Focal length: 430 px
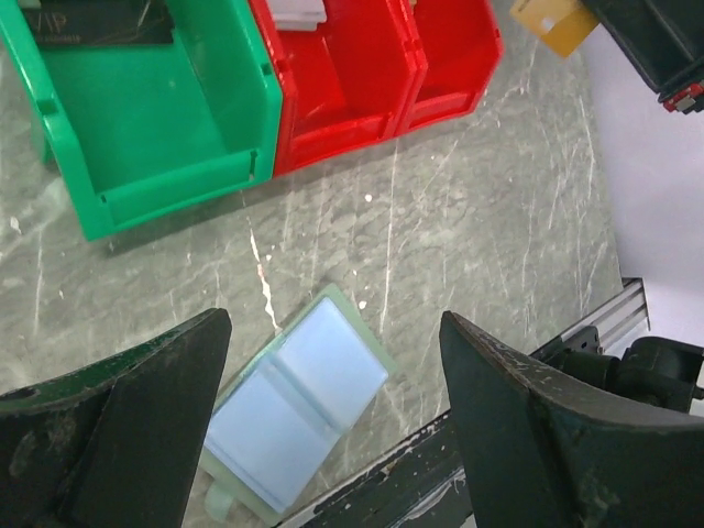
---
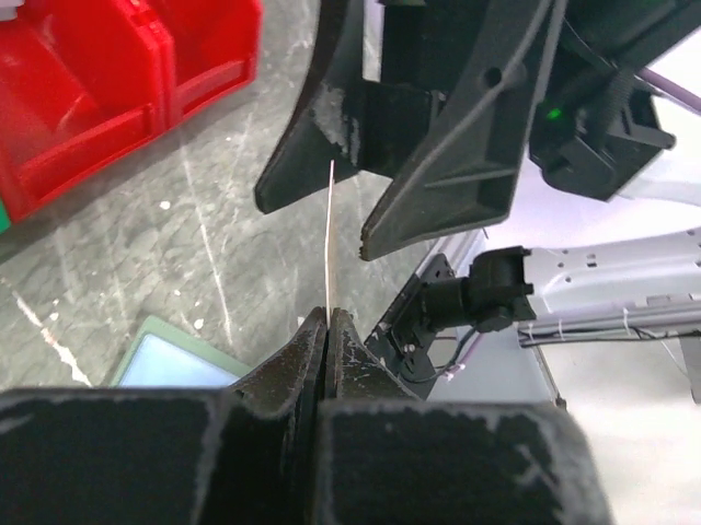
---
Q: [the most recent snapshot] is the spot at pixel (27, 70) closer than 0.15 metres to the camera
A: No.
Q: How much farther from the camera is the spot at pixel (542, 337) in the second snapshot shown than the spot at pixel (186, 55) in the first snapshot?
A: 0.520 metres.
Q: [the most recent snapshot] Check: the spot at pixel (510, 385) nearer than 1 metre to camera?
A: Yes.
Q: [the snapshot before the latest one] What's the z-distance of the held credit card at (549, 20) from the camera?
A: About 0.291 metres.
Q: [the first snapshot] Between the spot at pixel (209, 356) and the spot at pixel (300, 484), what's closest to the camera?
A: The spot at pixel (209, 356).
